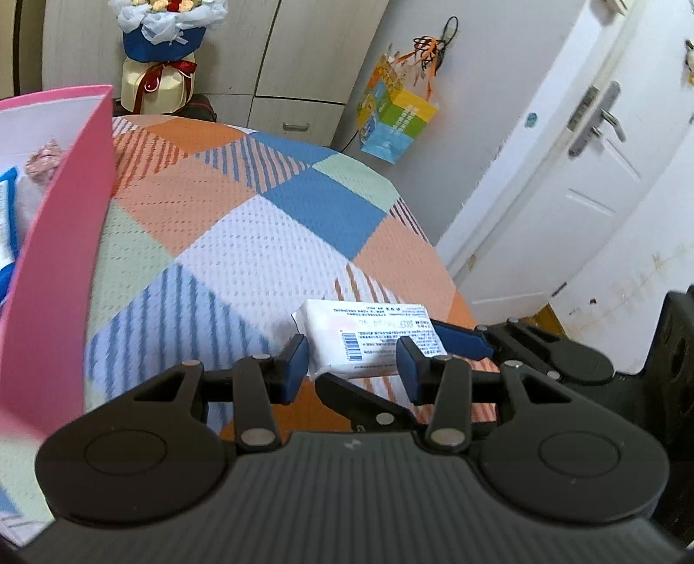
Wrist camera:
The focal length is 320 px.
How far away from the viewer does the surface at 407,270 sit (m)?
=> 0.356 meters.
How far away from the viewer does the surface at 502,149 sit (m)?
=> 0.577 meters.
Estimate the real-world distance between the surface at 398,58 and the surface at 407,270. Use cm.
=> 66.3 centimeters.
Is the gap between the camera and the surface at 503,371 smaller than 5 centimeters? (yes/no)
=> No.
